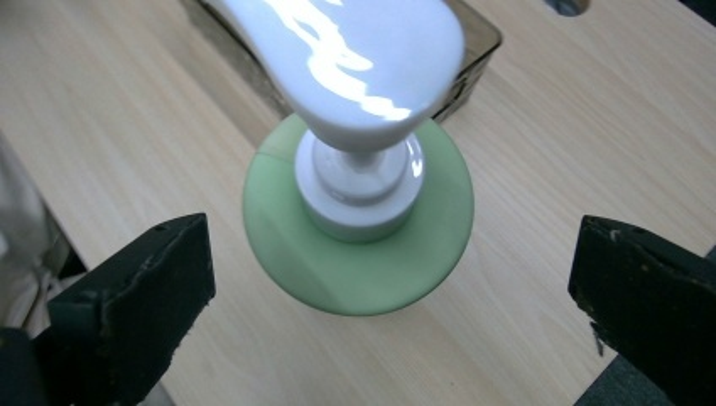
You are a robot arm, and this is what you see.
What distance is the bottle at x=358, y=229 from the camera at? 4.2in
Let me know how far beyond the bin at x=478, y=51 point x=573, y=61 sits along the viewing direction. 2.5in
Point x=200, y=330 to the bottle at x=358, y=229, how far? 9.2in
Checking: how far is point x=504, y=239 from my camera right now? 12.1in
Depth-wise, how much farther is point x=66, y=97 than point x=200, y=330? 2.4in
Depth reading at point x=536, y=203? 12.4in
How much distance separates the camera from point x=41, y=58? 14.0in
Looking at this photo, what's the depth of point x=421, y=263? 4.8in
